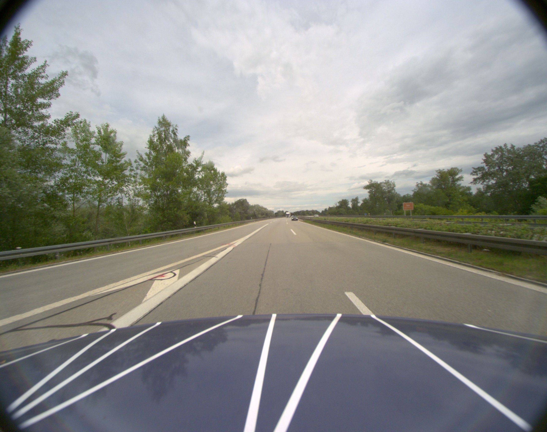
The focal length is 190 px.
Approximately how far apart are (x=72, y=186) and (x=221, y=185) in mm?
19883

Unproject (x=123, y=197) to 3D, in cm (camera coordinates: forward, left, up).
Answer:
(1632, 1285, 177)

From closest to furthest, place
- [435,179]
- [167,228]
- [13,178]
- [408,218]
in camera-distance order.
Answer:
1. [13,178]
2. [167,228]
3. [408,218]
4. [435,179]

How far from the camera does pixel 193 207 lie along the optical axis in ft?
69.0

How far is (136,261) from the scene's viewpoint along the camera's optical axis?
7.94m

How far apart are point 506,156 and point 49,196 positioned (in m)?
72.5

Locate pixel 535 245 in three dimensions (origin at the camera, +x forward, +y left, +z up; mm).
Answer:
(4941, -6702, -696)

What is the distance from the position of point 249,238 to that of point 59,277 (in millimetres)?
10027

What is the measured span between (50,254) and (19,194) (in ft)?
8.44

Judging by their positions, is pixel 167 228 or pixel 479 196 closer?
pixel 167 228

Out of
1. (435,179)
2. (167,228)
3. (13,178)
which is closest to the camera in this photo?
(13,178)

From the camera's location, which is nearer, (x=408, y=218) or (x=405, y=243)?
(x=405, y=243)

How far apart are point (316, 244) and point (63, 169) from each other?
1371 cm

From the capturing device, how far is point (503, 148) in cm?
4370

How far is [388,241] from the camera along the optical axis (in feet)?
32.3

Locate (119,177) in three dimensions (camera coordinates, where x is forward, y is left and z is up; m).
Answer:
(14.13, 11.41, 2.99)

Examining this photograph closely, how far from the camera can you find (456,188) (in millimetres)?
76679

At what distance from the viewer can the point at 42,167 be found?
9127mm

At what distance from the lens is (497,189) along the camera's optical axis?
42.6 m

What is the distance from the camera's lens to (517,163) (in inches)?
1637

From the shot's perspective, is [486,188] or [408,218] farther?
[486,188]

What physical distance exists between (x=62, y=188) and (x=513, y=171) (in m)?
69.4

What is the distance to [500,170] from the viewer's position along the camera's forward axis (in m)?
43.8
